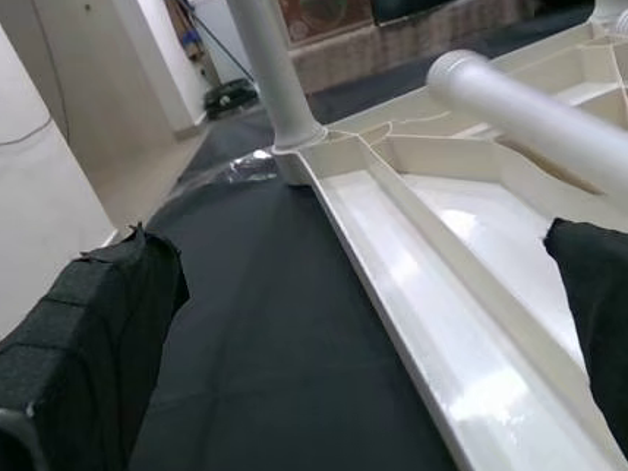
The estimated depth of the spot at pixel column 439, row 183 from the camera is 42 cm.
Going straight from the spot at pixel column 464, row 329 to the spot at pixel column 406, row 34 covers 91 cm.
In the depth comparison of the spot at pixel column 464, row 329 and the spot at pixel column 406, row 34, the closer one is the spot at pixel column 464, row 329.
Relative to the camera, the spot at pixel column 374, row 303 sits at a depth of 32 cm.
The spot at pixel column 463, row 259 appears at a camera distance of 31 cm.
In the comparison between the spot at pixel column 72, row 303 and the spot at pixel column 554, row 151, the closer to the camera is the spot at pixel column 72, row 303.
